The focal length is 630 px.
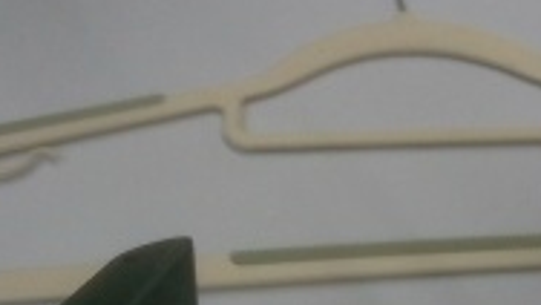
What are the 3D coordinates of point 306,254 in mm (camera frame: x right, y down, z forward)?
(12, 34, 209)

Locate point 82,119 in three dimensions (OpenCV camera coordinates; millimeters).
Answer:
(-70, -12, 253)

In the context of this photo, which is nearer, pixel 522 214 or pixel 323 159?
pixel 522 214

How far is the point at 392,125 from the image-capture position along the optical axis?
24.6cm

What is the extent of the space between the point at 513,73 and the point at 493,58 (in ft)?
0.035

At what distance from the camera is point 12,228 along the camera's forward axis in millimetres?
224

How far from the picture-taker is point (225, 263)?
0.682 ft

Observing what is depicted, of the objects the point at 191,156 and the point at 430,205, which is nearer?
the point at 430,205

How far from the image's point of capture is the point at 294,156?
0.781 feet

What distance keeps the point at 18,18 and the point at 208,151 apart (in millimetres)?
113

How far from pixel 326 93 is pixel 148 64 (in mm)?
74

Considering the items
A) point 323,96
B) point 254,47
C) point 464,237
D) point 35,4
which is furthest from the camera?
point 35,4

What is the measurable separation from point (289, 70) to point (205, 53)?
37 mm

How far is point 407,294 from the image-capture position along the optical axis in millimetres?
197

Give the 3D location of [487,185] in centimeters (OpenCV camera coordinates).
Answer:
(8.1, 1.2, 22.4)

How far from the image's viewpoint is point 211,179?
23.3cm

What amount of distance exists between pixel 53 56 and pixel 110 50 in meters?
0.023

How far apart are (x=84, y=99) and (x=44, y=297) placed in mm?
88

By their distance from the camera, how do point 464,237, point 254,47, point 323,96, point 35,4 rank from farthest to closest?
point 35,4
point 254,47
point 323,96
point 464,237

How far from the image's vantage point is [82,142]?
0.813 ft

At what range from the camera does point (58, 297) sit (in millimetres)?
204

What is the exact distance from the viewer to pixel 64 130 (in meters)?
0.250

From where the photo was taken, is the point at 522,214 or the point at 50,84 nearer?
the point at 522,214
